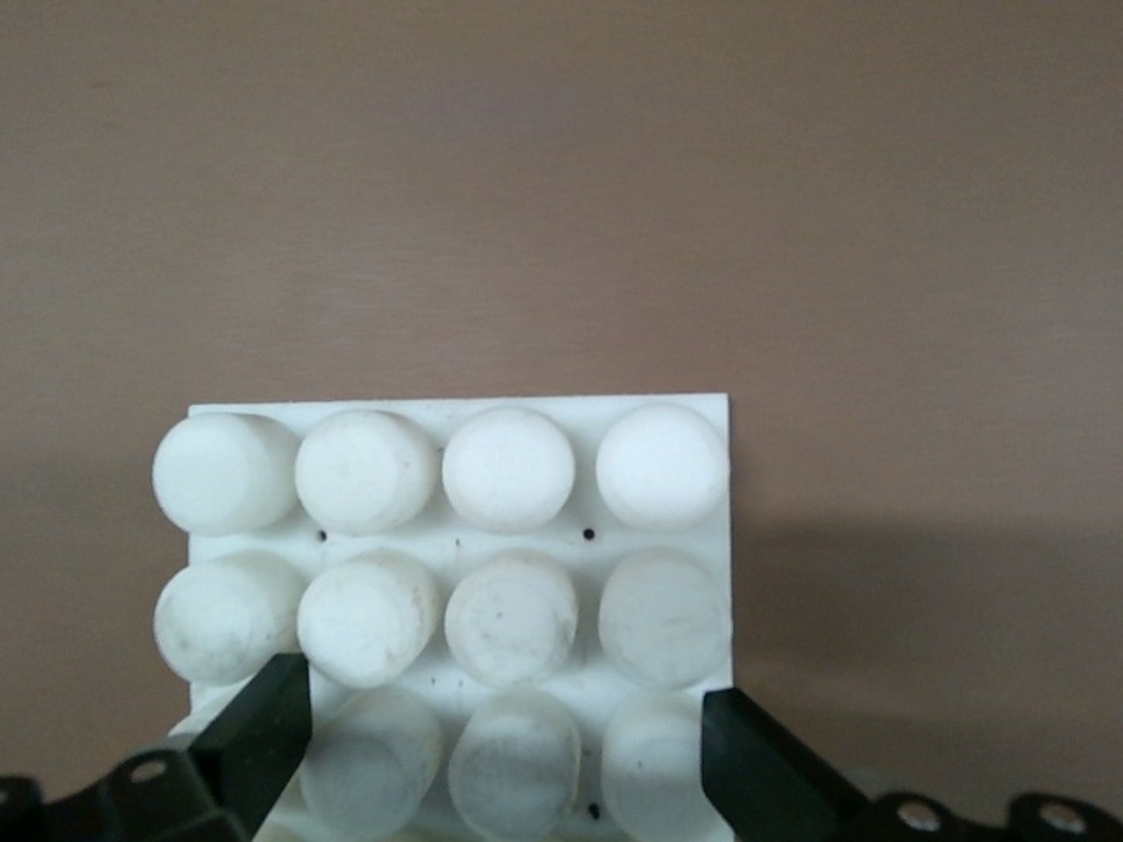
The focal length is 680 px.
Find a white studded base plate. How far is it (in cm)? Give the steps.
Pixel: (525, 528)
Edge pixels: (156, 624), (728, 617)
Size in pixels = sqrt((728 - 156)^2 + (624 - 617)^2) = 572 px
Actual size: about 11.7 cm
Depth = focal length * actual size / size in pixels = 680 * 11.7 / 572 = 13.9 cm
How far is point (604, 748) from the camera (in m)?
0.141
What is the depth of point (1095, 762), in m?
0.148
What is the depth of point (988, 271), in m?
0.154
